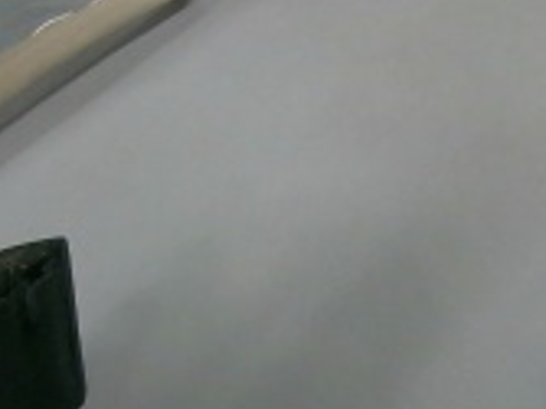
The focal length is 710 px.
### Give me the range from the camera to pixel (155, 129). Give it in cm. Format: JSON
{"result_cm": 18.0}

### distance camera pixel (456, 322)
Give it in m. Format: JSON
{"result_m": 0.145}

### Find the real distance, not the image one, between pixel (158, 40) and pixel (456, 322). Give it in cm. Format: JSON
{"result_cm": 11.0}

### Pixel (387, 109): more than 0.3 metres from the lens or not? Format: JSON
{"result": false}

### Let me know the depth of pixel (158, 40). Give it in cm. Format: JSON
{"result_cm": 19.8}

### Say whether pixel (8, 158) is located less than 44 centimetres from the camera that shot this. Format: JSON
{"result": true}

